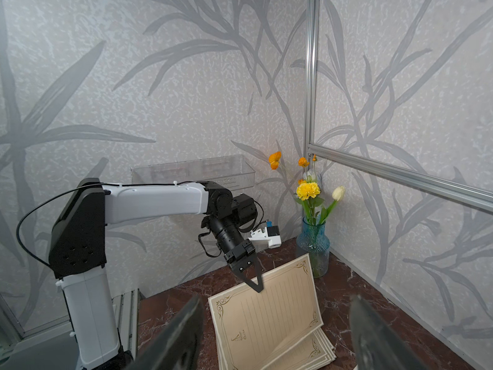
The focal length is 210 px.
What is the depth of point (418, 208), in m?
0.580
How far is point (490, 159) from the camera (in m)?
0.435
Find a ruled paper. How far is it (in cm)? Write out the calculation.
Location: (262, 322)
Edge pixels: (217, 341), (316, 297)
Size in pixels = √((316 - 217)² + (341 - 297)²) = 108 px
Physical size ≈ 26.3 cm
Depth = focal length × physical size / size in pixels = 210 × 26.3 / 108 = 51.1 cm
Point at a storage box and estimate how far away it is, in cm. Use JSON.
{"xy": [186, 171], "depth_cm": 68.0}
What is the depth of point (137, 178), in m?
0.603
